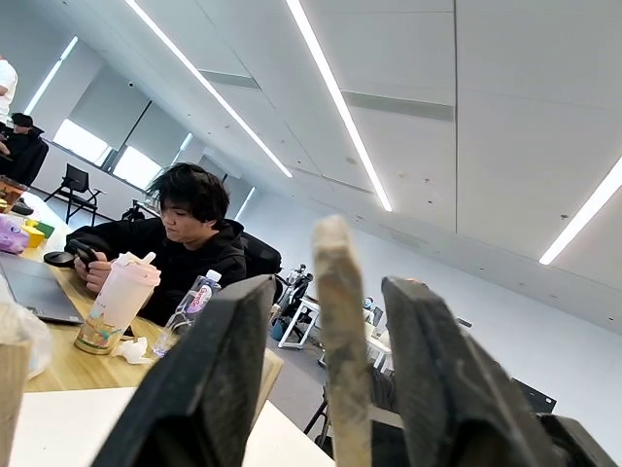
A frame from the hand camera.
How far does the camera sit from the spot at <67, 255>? Approx. 0.89 m
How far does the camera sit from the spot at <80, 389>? Approx. 0.43 m
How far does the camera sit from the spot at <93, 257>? Approx. 0.87 m
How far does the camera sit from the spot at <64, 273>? Approx. 0.80 m
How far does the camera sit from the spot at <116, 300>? Approx. 0.56 m
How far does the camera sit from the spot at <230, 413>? Approx. 0.07 m
